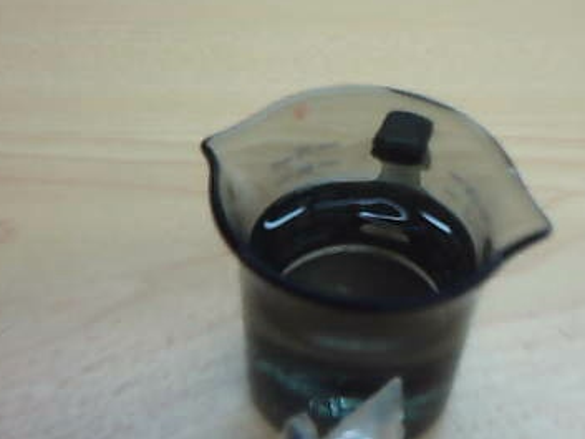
depth difference (the spot at pixel <270, 28> farther than the spot at pixel <24, 323>) - 87 millimetres
the spot at pixel <178, 222> z distance from camera - 213 millimetres
distance camera to the spot at pixel <317, 396> - 153 millimetres
the spot at pixel <136, 303> camera range - 194 millimetres
the spot at pixel <184, 413> range from camera - 174 millimetres
the spot at pixel <221, 361> depth estimate - 183 millimetres
